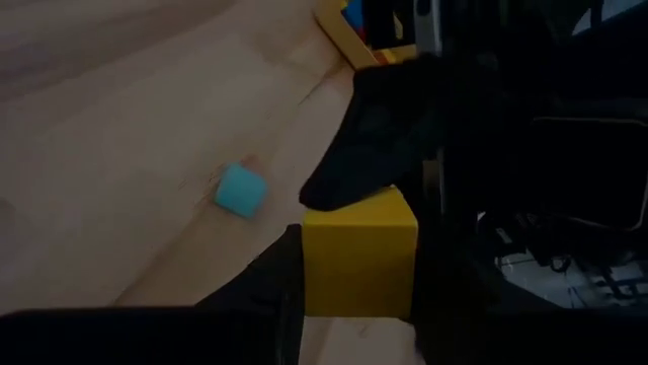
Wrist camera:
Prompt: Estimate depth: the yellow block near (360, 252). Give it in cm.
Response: 8.2cm.

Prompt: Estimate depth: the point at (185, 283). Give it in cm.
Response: 20.2cm.

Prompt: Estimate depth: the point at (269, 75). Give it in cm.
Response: 32.9cm.

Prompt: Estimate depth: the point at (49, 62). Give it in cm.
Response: 19.6cm.

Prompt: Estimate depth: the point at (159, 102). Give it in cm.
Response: 23.6cm.

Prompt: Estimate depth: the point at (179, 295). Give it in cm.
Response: 19.7cm.

